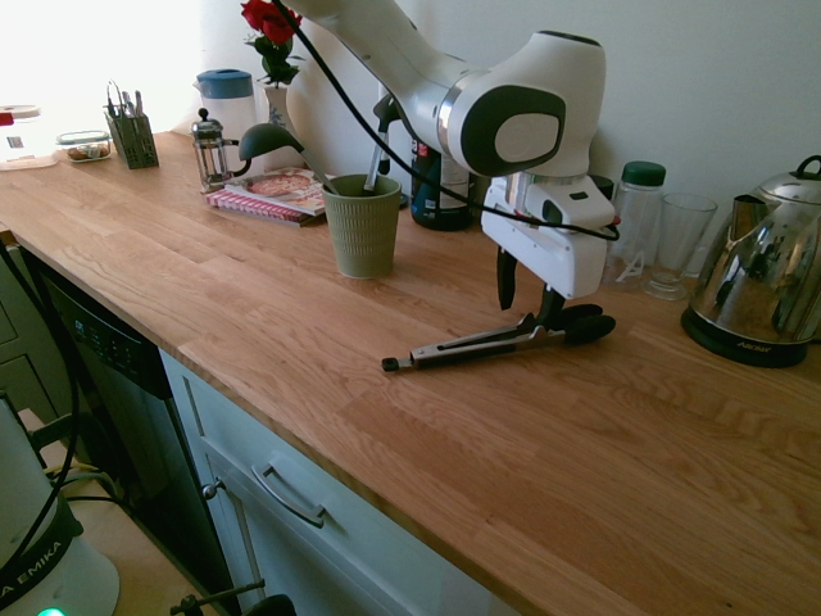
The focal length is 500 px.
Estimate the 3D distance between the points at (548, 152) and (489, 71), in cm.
9.4
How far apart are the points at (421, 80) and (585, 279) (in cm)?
27.2
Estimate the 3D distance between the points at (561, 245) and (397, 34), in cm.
27.3
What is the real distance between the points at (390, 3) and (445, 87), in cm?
9.1
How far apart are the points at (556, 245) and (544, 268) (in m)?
0.034
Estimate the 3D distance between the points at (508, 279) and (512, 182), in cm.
16.2
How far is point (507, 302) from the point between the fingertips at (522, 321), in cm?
4.0
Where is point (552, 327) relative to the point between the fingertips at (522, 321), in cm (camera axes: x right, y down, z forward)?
2.7, 0.7, -4.7
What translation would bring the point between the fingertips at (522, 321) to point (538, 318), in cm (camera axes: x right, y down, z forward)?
0.7, -0.5, -5.5
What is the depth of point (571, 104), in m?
0.487
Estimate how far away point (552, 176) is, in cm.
53.2
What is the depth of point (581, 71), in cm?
47.5
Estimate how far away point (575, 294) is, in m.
0.545
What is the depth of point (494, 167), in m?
0.477
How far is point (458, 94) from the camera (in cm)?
47.2
